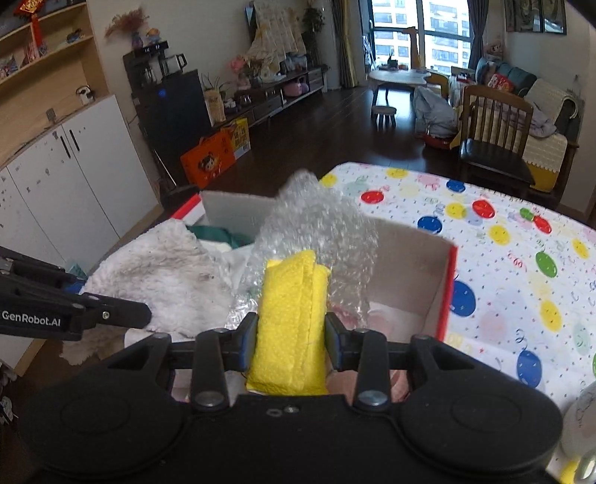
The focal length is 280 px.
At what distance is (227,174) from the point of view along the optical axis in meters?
2.136

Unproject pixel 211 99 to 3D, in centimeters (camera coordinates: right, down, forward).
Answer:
(-68.8, -131.3, 203.2)

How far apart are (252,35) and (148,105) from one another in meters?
1.772

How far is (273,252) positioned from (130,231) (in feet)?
5.931

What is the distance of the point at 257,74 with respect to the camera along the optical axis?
2.630 metres

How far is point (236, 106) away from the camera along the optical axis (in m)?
2.375

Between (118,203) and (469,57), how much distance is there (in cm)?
488.1

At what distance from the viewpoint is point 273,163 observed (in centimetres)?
217.0

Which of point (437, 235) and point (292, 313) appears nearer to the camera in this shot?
point (292, 313)

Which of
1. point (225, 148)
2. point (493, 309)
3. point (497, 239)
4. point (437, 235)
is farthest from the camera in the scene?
point (225, 148)

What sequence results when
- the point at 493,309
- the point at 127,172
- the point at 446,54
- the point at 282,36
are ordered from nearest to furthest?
the point at 493,309, the point at 127,172, the point at 282,36, the point at 446,54

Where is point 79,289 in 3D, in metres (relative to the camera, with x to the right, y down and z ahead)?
(-0.171, 0.028, 0.174)

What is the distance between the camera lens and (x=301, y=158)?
216.3 centimetres

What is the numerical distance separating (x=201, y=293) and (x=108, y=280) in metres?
0.068

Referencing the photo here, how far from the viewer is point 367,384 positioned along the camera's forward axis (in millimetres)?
68

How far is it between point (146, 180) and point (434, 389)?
6.491 feet

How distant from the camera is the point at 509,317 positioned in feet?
0.804

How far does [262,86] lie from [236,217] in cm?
294.3

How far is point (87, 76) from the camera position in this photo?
1.183 meters

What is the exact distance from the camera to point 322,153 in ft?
7.173

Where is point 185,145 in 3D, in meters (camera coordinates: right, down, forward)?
(-0.809, -0.826, 1.881)

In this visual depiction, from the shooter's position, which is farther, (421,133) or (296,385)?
(421,133)

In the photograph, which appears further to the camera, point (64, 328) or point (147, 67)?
point (147, 67)
